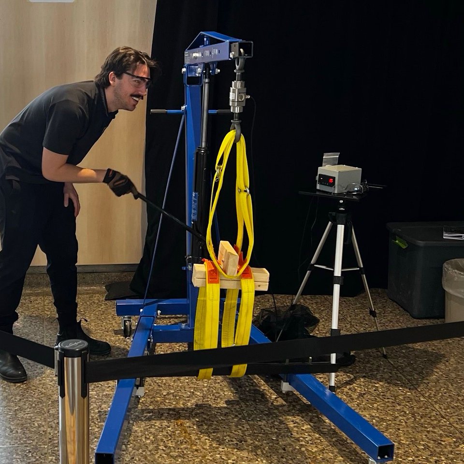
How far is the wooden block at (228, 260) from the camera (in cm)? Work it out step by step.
Endpoints: (229, 242), (226, 275)
Physical size ~ 11.6 cm
Size in pixels = sqrt((229 - 226)**2 + (275 - 242)**2) = 33 px
Focal length ~ 650 px
Distance from the camera = focal length * physical size / size in pixels = 650 * 11.6 / 33 = 228.5 cm
